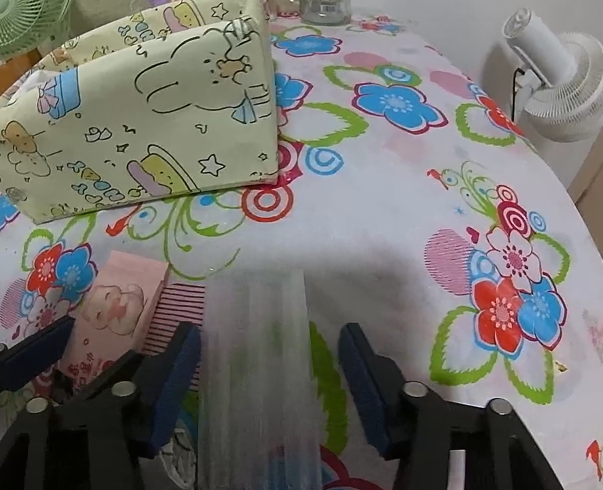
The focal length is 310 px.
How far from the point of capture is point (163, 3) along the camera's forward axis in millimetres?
319

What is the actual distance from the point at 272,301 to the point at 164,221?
3.28 inches

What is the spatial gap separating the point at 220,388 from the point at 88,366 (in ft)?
0.212

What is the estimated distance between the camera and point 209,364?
12.0 centimetres

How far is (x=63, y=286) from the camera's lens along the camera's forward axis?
0.473ft

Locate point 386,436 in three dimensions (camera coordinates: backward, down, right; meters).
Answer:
(-0.063, 0.046, 0.022)

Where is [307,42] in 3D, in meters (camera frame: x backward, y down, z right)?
(-0.329, -0.257, 0.014)

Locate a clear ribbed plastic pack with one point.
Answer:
(259, 389)

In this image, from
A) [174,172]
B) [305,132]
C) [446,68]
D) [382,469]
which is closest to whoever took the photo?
[382,469]

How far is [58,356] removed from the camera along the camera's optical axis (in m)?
0.108

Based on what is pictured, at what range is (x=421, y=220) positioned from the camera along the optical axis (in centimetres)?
16.1

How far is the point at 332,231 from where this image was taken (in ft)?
0.519

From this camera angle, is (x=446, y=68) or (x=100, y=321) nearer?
(x=100, y=321)

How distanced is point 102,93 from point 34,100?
0.134 feet

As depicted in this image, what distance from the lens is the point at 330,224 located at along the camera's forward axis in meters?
0.161

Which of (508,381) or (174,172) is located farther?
(174,172)

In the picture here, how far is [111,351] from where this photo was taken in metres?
0.113

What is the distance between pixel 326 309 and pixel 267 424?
56mm
